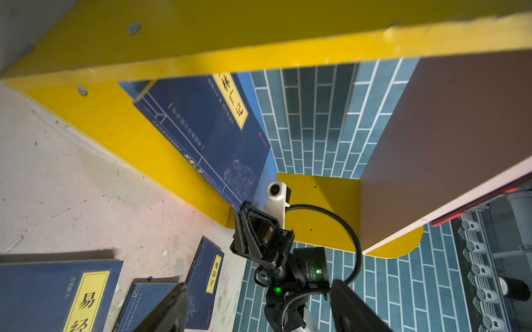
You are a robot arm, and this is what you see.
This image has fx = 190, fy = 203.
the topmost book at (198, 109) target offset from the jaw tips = 5.9 cm to the left, 6.2 cm up, 12.4 cm forward
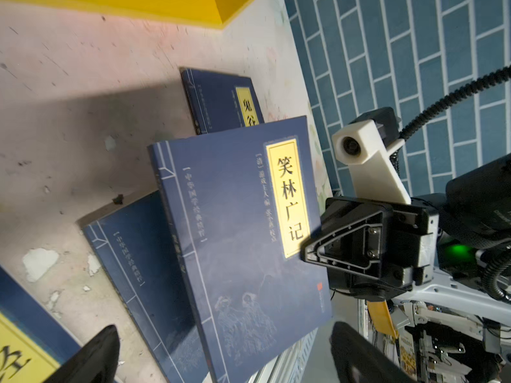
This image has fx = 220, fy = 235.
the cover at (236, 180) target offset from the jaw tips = 0.8 cm to the right, 2.9 cm up, 8.9 cm forward
